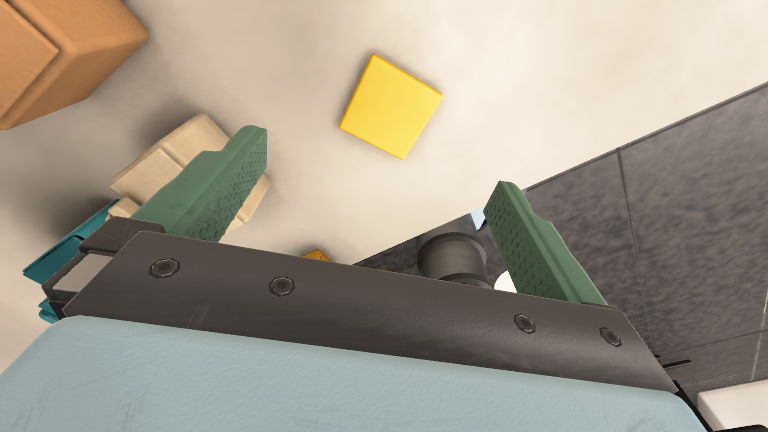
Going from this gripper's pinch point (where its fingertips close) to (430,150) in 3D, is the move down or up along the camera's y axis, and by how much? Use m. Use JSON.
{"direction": "up", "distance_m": 0.044}

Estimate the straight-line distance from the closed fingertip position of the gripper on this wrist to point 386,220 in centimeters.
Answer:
21.0

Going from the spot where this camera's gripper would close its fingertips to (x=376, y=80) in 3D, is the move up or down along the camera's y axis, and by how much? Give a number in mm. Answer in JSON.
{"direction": "up", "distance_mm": 92}

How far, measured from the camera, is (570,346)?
0.064 meters

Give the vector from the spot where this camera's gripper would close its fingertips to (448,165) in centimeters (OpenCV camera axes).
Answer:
(6.5, -3.1, 16.5)

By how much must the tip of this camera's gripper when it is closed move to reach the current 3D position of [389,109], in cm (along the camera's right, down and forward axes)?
(0.5, -7.3, 12.1)

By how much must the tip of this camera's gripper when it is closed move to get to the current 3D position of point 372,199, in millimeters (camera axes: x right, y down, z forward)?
(-13, 3, 191)

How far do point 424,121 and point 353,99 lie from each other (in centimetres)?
6.5

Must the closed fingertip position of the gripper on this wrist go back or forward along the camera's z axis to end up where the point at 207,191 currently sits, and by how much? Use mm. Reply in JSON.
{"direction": "back", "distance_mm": 56}

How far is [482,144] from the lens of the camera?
302 mm

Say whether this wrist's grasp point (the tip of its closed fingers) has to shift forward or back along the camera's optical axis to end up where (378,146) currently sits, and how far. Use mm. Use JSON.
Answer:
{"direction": "forward", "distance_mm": 142}

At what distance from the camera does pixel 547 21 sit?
240 millimetres

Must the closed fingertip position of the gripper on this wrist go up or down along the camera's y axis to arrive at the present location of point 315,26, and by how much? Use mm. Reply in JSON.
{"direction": "up", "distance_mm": 128}

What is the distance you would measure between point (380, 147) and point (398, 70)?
6.9cm

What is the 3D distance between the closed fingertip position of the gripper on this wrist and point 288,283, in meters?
0.100

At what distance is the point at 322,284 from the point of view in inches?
2.41

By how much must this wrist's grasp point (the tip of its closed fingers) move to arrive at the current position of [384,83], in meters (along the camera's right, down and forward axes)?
(0.000, -0.090, 0.108)

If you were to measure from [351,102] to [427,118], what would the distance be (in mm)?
68

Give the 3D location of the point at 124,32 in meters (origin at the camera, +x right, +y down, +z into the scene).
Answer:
(-0.186, -0.131, 0.222)

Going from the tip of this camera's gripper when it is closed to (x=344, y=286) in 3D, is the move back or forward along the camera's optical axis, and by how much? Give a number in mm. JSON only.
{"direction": "back", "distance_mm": 89}
